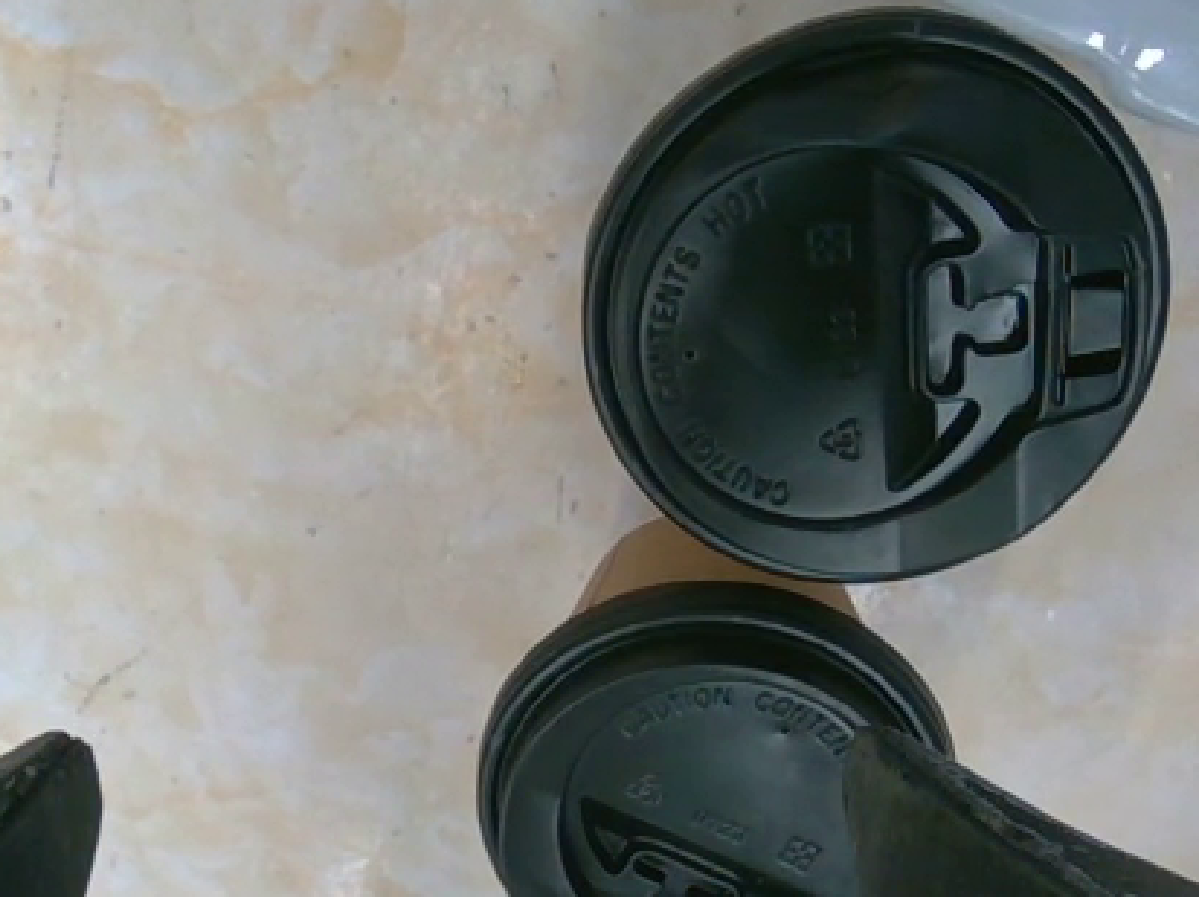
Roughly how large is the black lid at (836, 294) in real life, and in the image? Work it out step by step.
Real size ≈ 8.5 cm
Opposite edges: (587, 294), (1165, 294)
Apparent size = 1165 - 587 = 578 px
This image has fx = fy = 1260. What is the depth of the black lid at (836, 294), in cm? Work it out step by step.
Distance = focal length * real size / apparent size = 1260 * 8.5 / 578 = 18.5 cm
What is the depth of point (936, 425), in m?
0.194
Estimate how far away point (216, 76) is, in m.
0.285
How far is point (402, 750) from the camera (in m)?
0.352
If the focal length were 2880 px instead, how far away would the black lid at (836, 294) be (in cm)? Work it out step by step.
Distance = focal length * real size / apparent size = 2880 * 8.5 / 578 = 42.4 cm
